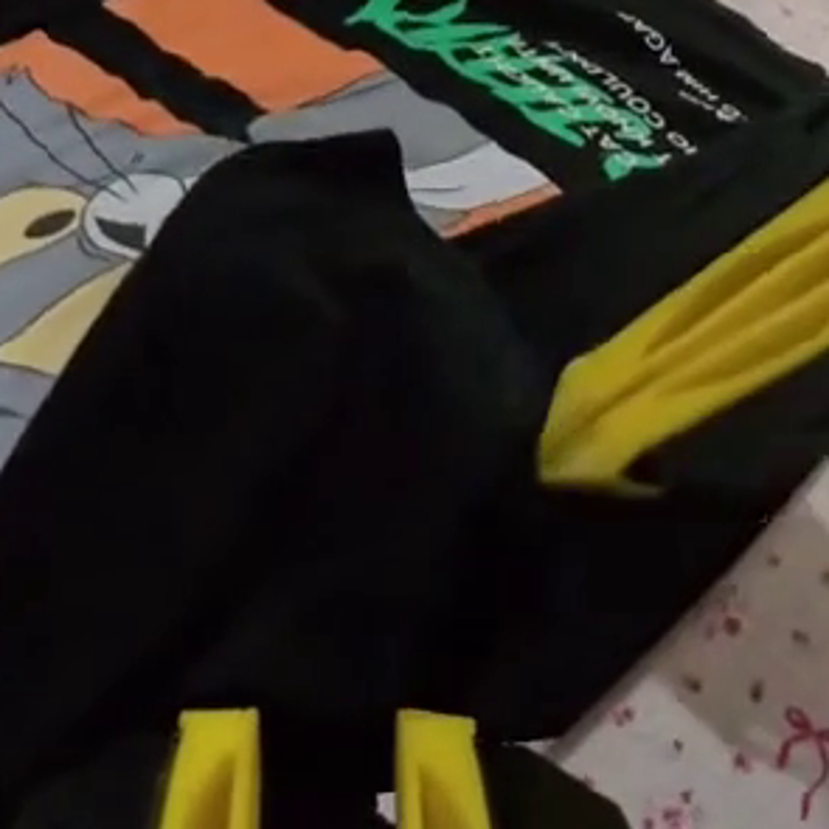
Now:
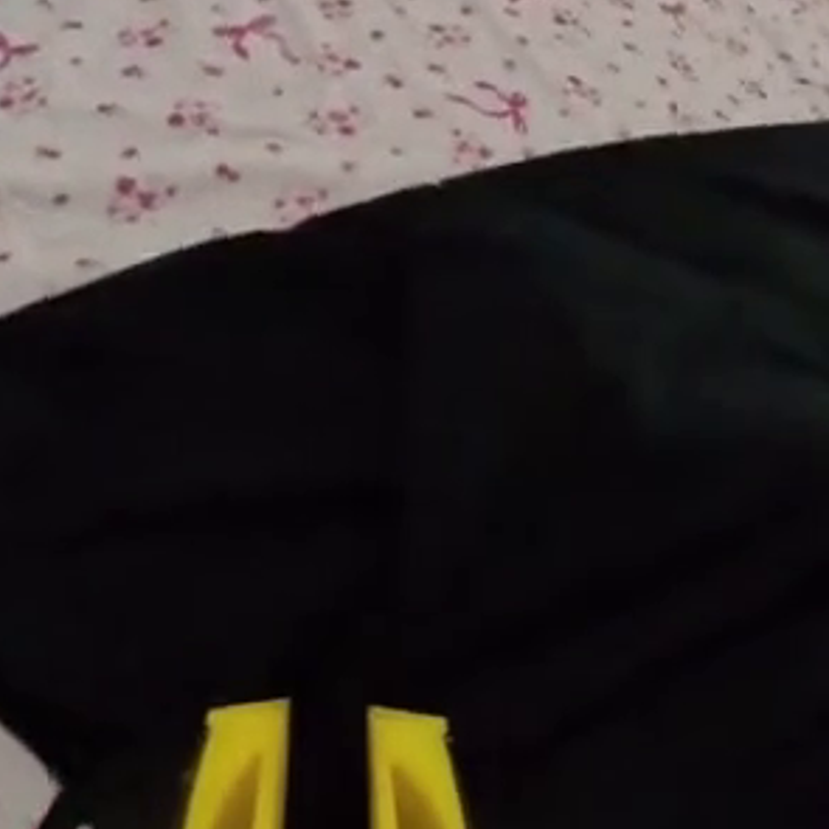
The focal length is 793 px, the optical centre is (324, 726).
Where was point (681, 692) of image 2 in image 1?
[92, 612]
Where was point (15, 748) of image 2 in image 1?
out of view
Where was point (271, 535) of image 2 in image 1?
out of view
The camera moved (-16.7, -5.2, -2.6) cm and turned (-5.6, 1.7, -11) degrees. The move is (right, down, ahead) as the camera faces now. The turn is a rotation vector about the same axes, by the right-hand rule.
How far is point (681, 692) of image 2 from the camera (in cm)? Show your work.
Same point in image 1: (92, 612)
Lens distortion: too large to triangulate
Depth by eye ≈ 22.5 cm
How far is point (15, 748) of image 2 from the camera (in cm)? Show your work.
Same point in image 1: out of view, so can't triangulate
Depth by eye ≈ 19.3 cm
